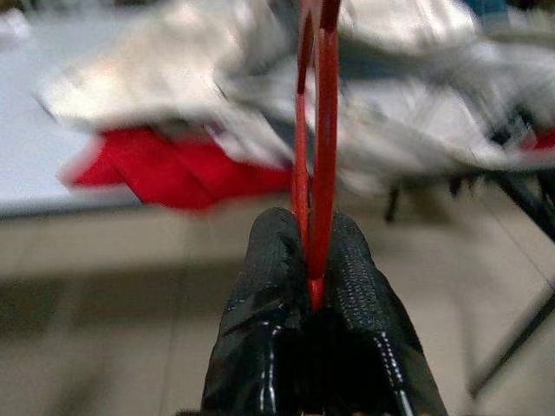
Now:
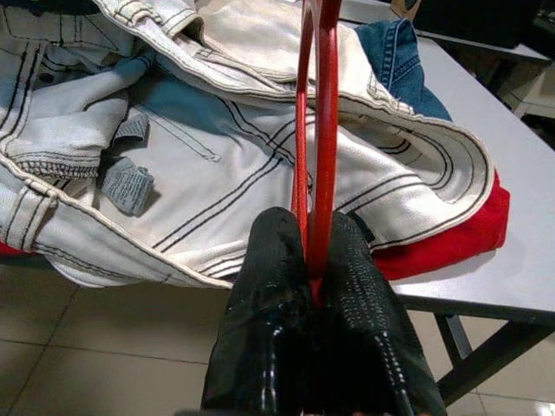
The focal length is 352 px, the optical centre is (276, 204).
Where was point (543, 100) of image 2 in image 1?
out of view
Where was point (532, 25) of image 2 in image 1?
out of view
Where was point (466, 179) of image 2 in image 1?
out of view
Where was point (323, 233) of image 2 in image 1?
on the gripper
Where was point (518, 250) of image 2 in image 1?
out of view
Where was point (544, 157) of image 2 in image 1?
out of view
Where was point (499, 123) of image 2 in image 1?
out of view
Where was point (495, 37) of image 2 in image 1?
out of view
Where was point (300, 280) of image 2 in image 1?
on the gripper
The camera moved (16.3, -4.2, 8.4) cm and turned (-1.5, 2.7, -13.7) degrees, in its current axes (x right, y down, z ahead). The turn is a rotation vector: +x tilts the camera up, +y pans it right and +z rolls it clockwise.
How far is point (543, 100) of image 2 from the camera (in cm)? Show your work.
Match in image 1: out of view, so can't triangulate
Estimated depth ~ 92.2 cm
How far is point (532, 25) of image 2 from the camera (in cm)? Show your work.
Match in image 1: out of view, so can't triangulate
Estimated depth ~ 85.3 cm
